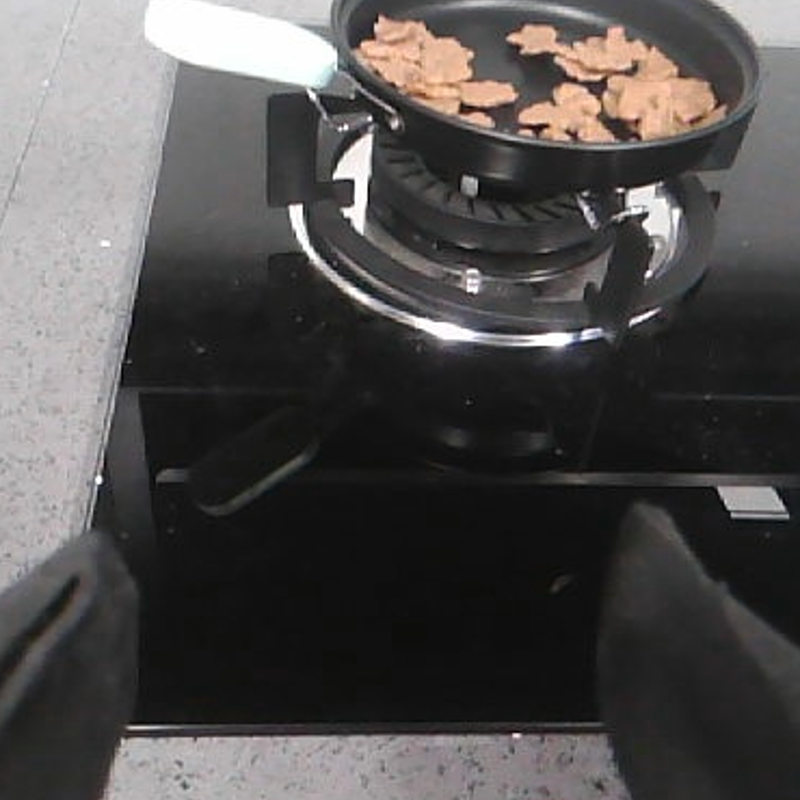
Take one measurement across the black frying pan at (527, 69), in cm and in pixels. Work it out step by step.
True size ≈ 20.9 cm
Edge pixels: (151, 7), (752, 107)
Size in pixels = √((752 − 151)² + (107 − 7)²) = 609 px
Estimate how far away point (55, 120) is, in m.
0.50
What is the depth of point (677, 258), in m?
0.44
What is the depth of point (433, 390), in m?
0.39
